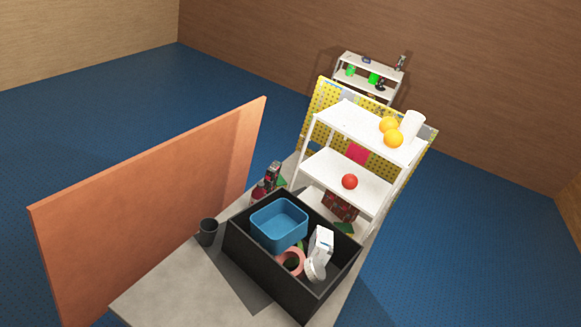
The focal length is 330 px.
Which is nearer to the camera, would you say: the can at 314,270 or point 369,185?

can at 314,270

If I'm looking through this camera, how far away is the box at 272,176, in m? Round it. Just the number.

1.4

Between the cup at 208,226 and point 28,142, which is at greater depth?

point 28,142

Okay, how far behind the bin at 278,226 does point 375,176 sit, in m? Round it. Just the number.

0.2

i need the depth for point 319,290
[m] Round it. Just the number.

1.2

